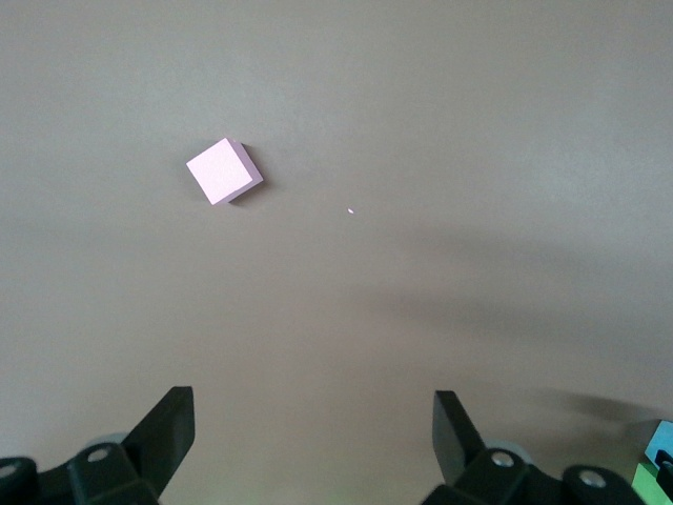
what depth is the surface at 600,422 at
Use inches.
23.9 in
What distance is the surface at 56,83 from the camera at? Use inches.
21.4 in
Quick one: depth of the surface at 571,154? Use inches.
21.0 in
